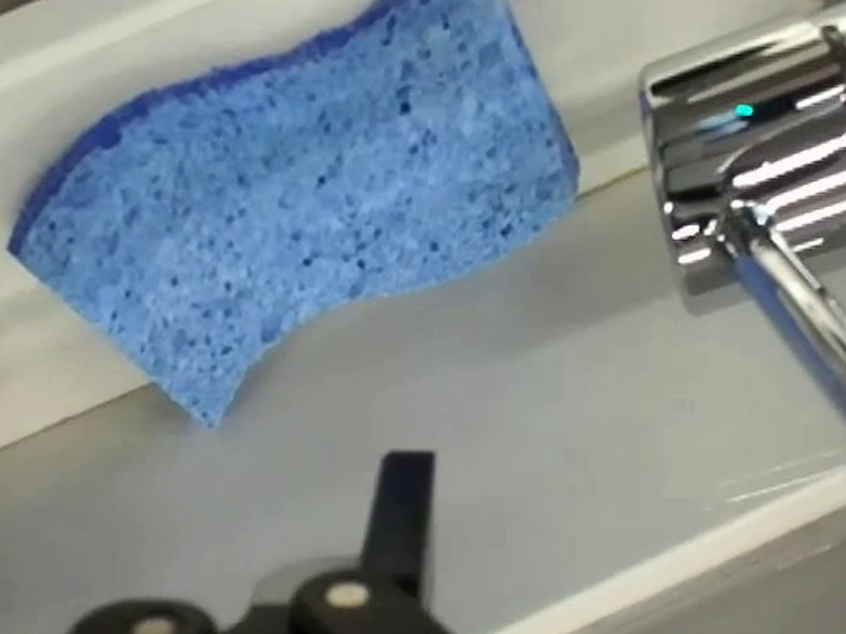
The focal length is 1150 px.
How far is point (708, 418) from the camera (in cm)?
24.8
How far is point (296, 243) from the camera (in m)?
0.25
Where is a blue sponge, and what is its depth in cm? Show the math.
Location: (328, 176)
Edges: (82, 314), (529, 54)
Apparent span = √((529 − 82)² + (314 − 54)²) = 517 px
Real span ≈ 10.4 cm
Depth = focal length × real span ÷ apparent span = 1150 × 10.4 ÷ 517 = 23.1 cm
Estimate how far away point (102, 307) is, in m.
0.23
